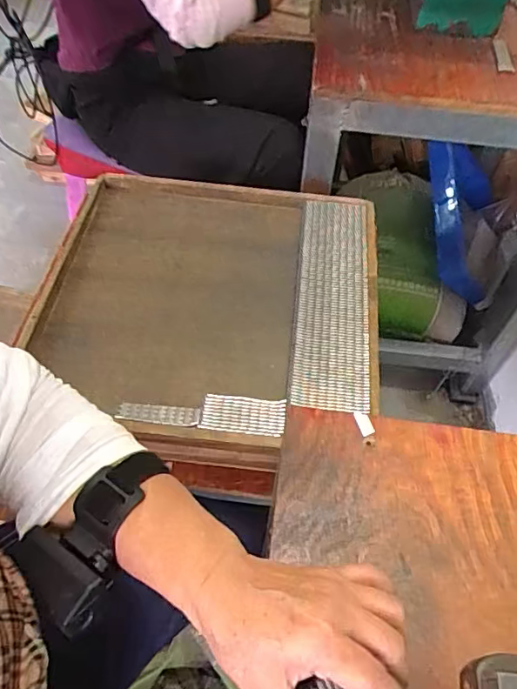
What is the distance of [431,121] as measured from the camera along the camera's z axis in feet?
2.398

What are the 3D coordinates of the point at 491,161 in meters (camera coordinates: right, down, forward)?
(0.559, -0.439, 1.267)

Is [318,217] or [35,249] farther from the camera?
[35,249]

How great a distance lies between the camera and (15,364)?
0.353 m

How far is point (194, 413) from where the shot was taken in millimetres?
563

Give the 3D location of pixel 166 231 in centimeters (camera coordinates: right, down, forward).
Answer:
(-12.7, -15.6, 73.6)

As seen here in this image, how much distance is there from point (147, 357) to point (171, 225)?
8.89 inches

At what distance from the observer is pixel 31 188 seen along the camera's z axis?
1.711 m

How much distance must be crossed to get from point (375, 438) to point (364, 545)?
8.2cm

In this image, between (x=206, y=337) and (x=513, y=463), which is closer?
(x=513, y=463)

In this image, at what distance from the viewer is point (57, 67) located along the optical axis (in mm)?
1008

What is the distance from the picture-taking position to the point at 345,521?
36.1 cm

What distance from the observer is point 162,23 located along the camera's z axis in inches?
30.68

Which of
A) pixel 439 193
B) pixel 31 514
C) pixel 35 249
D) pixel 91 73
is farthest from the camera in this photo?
pixel 35 249

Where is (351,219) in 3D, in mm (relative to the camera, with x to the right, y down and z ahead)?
(129, -173, 734)

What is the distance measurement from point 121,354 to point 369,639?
0.420 meters

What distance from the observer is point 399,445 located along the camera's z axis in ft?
1.294

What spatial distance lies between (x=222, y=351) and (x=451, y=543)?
33.7 centimetres

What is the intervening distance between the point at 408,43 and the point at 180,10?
336 millimetres

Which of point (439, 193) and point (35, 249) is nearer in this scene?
point (439, 193)

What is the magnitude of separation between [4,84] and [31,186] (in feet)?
1.487

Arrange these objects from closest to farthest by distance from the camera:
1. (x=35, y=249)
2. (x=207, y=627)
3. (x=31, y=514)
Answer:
(x=207, y=627)
(x=31, y=514)
(x=35, y=249)

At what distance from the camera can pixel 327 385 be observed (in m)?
0.578
